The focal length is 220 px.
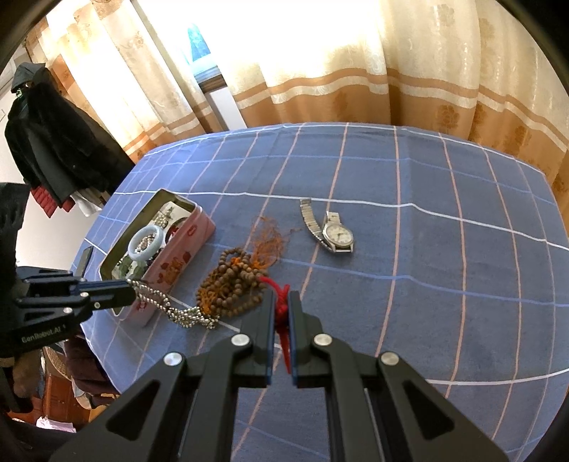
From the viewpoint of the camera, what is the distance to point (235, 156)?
39.9 centimetres

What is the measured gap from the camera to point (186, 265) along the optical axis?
0.290 meters

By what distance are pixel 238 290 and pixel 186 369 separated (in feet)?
0.532

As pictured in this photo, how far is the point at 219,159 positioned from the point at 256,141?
84 millimetres

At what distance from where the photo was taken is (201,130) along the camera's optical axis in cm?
82.2

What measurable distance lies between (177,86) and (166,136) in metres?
0.392

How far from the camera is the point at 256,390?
175 mm

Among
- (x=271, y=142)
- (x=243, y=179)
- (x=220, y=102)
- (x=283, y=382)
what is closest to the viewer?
(x=283, y=382)

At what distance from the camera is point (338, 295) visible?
0.204 meters

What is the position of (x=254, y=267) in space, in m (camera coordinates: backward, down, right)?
(-0.245, 0.028, -0.027)

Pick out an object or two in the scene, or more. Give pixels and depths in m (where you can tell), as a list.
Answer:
- silver bead chain (171, 308)
- silver wristwatch (336, 233): 0.232 m
- red cord (279, 302)

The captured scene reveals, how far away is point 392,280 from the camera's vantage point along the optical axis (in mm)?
191

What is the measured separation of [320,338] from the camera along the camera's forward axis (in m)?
0.079

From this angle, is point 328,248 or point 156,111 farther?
point 156,111

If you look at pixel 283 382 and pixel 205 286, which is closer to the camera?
pixel 283 382

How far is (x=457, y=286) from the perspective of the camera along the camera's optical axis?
0.162 m

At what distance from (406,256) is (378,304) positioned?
0.060 meters

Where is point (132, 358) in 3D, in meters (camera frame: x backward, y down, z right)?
(-0.229, 0.168, -0.211)
